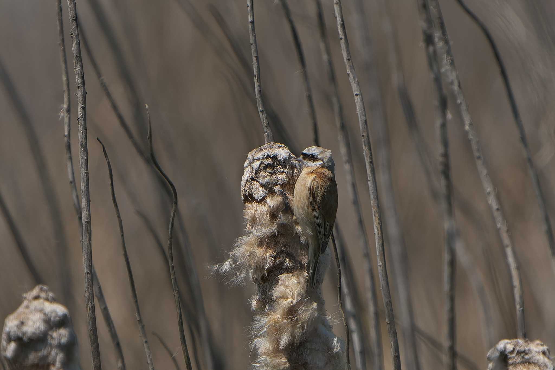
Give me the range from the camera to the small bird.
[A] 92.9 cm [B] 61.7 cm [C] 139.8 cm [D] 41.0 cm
D

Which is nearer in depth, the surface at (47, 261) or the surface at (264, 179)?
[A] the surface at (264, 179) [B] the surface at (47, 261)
A

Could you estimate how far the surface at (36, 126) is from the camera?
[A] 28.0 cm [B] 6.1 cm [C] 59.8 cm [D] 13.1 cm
C

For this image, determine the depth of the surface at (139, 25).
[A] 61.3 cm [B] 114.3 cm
A

